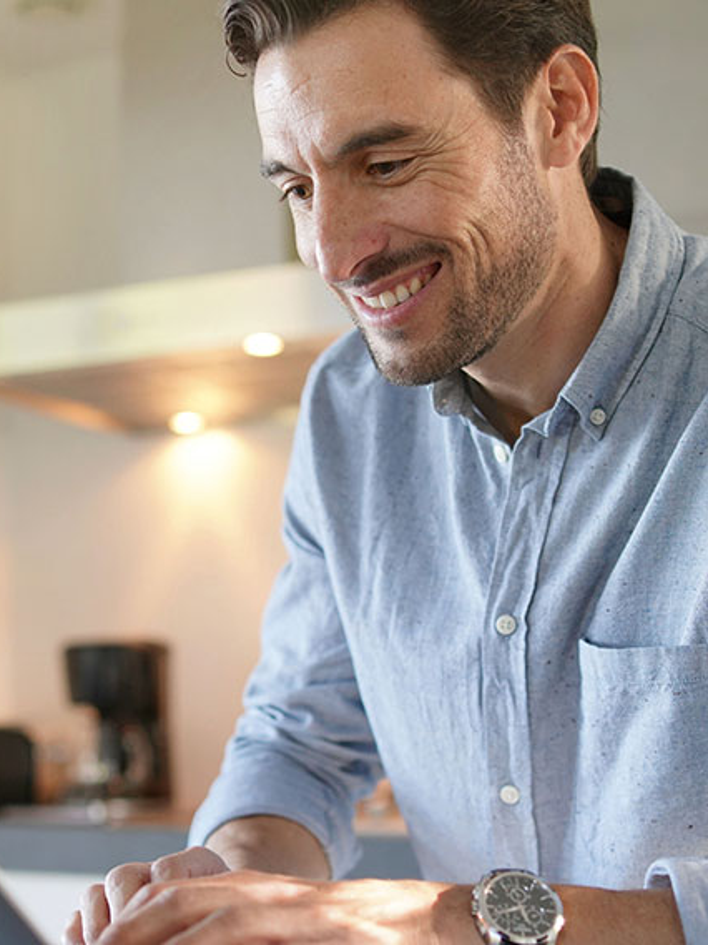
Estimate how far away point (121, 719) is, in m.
3.170
